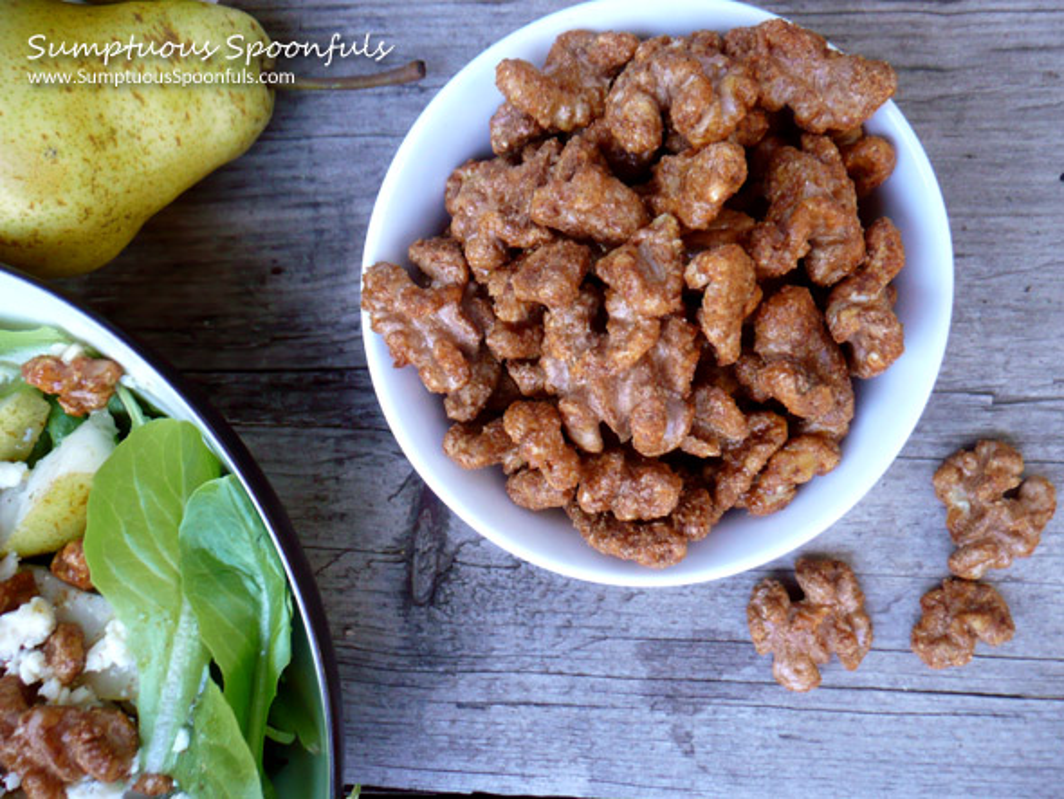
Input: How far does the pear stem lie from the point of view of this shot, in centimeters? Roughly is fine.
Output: 32
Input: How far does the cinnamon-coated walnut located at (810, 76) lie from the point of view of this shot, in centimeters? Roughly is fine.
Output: 27
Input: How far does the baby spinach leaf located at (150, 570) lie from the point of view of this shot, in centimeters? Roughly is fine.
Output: 31
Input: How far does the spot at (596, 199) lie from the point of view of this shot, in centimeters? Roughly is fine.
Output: 26
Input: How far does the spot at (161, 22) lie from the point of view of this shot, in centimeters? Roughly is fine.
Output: 31
